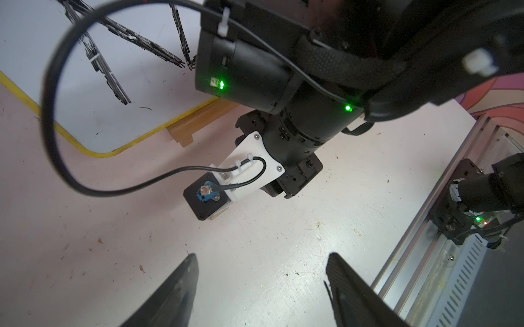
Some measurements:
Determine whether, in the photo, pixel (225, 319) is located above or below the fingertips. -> below
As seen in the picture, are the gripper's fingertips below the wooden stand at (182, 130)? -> yes
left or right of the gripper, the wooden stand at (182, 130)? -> left
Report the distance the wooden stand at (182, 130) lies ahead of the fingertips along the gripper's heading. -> 182 millimetres
